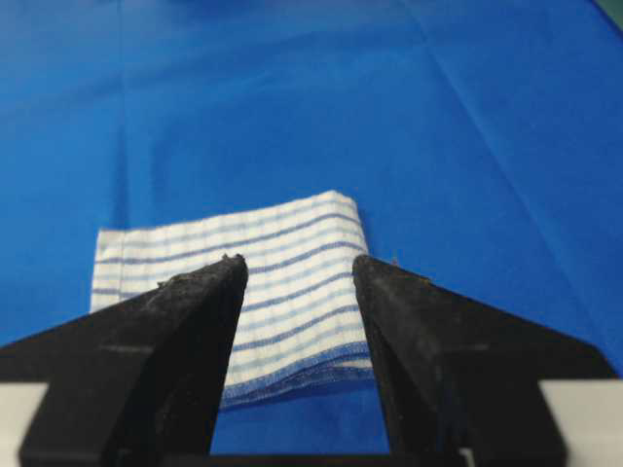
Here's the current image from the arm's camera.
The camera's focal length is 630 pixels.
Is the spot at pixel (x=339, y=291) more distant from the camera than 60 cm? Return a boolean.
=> False
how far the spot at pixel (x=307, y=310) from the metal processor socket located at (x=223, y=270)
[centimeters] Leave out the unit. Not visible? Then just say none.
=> none
